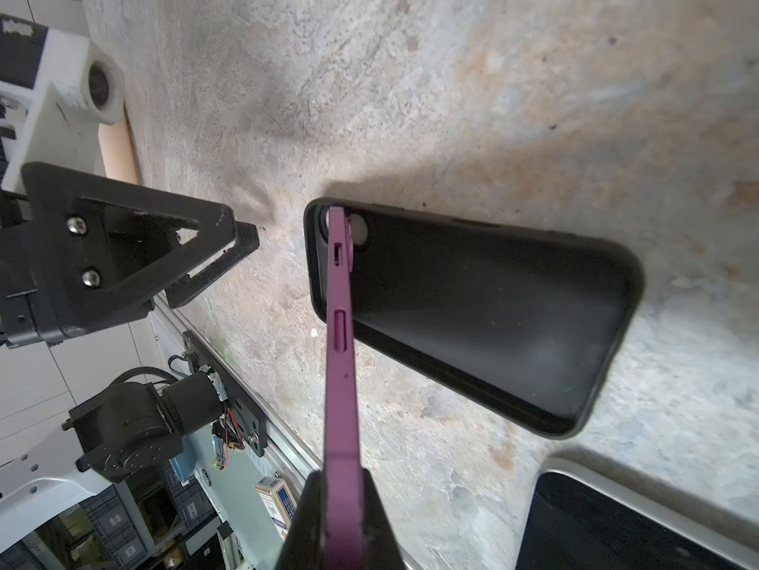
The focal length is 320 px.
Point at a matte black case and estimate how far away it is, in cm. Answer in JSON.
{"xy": [498, 307], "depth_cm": 12.9}
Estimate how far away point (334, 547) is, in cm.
6.3
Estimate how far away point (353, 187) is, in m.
0.17
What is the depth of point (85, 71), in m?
0.16
